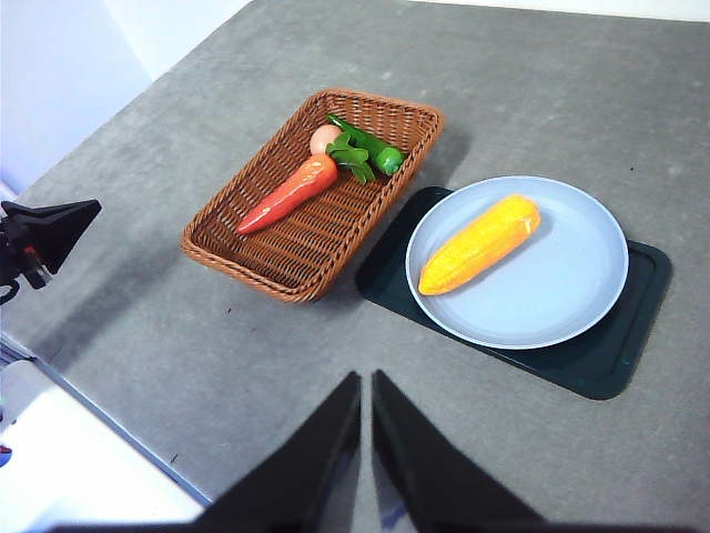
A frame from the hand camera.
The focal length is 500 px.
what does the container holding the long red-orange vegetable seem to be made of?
it looks like woven wicker or rattan.
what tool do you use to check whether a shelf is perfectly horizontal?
a spirit level
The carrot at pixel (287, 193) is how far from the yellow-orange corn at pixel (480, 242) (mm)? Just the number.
231
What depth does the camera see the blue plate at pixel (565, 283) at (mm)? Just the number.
458
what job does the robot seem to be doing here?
it seems to be moving toy vegetables between a basket and a plate.
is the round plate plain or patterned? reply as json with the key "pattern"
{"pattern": "plain"}
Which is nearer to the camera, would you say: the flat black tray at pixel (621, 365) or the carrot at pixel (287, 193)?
flat black tray
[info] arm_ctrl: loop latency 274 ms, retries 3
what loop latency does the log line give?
274 ms
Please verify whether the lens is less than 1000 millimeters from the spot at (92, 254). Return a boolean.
true
